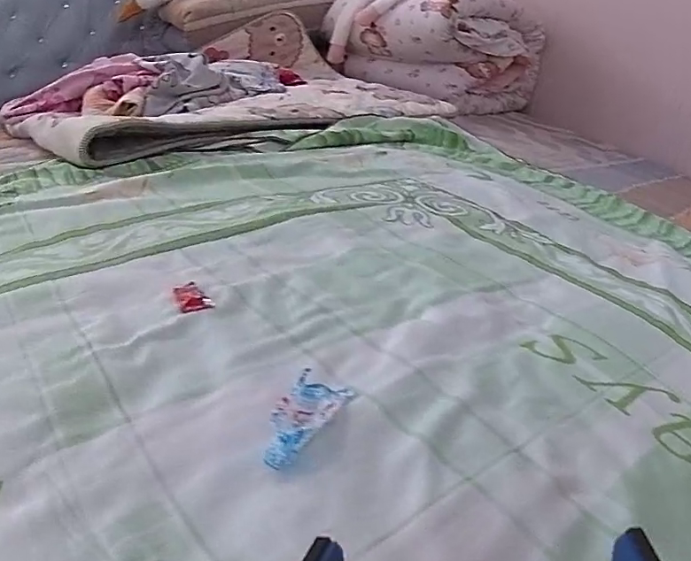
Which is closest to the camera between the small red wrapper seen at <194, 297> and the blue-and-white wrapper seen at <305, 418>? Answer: the blue-and-white wrapper
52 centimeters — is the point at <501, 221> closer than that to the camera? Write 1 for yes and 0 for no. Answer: 0
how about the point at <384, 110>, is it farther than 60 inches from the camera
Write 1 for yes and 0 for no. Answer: 0
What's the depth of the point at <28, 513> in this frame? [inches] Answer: ~8.6 inches
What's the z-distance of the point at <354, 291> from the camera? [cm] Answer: ~45.1 centimeters
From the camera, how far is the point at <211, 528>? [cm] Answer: ~22.2 centimeters
